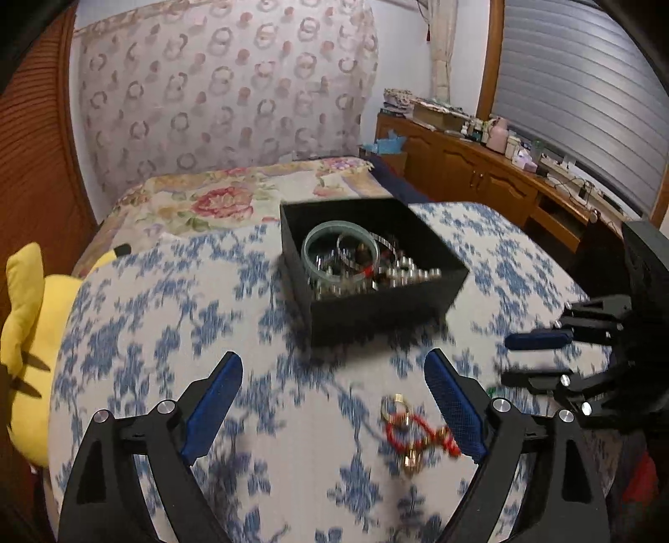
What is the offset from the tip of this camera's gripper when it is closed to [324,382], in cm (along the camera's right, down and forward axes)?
(-0.7, 3.4, 4.0)

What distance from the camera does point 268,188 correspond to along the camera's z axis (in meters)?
1.030

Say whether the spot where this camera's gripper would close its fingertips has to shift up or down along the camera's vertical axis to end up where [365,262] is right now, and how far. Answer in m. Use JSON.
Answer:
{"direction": "up", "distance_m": 0.056}

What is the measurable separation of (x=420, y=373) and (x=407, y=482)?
0.274 ft

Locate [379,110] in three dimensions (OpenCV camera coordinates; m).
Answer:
(0.401, -1.529, 1.858)

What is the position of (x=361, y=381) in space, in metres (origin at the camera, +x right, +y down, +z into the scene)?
(0.020, 0.069, 0.173)

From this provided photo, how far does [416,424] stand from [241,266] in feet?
0.693

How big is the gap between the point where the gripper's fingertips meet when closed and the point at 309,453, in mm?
71

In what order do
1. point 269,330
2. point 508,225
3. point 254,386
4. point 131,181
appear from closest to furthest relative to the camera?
1. point 254,386
2. point 269,330
3. point 508,225
4. point 131,181

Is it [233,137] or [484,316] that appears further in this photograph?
[233,137]

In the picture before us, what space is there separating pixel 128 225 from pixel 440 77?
7.442ft

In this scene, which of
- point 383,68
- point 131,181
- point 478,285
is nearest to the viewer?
point 478,285

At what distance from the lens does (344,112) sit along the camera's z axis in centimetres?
173.3

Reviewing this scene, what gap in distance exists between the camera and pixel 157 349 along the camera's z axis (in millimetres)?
170

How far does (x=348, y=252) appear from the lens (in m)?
0.248

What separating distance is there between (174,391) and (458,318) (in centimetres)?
24.8

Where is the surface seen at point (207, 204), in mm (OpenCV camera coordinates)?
(-513, -324, 914)

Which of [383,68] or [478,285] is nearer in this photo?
[478,285]

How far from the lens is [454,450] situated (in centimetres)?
13.3

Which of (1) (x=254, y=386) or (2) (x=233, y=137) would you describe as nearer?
(1) (x=254, y=386)

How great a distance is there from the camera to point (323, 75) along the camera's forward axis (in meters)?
1.471

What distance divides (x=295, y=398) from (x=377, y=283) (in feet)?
0.372

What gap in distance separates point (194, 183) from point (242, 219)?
1.582ft

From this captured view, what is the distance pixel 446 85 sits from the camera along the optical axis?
1.448 meters

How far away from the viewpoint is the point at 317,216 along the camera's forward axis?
249 mm

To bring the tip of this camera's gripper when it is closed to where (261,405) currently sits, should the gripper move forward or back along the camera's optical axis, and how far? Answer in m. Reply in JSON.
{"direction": "forward", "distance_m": 0.023}

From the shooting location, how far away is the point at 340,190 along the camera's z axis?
1.045 meters
